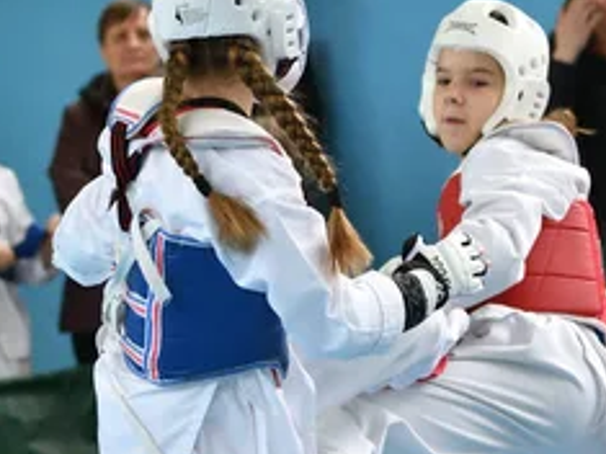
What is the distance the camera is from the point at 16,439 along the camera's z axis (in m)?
11.9

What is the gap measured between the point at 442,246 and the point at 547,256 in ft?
2.77

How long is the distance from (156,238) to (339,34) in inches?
302

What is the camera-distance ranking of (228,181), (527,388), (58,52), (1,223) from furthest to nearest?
1. (58,52)
2. (1,223)
3. (527,388)
4. (228,181)

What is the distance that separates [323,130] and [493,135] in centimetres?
648

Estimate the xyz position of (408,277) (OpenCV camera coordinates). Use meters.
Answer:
(0.17, 0.08, 6.09)

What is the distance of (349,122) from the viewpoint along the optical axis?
13.7 m

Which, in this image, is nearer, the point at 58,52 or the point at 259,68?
the point at 259,68

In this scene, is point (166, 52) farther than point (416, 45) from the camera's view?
No

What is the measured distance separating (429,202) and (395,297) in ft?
23.8

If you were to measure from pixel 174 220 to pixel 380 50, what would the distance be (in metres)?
7.53

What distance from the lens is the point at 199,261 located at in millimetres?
5988

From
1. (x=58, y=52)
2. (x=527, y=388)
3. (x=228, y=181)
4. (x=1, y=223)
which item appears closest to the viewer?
(x=228, y=181)

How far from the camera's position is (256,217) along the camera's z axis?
5.79 meters

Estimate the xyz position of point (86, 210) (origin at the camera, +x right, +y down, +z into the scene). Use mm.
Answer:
(-368, -28, 6380)

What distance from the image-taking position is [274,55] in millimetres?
6100

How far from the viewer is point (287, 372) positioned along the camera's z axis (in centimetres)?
616

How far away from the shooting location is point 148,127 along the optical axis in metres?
6.03

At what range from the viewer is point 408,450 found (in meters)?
6.76

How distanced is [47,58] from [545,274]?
28.0ft

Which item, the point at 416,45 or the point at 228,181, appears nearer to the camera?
the point at 228,181

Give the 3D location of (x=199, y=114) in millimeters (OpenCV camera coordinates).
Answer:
(-163, -177, 5930)

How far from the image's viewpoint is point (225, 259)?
5.85m
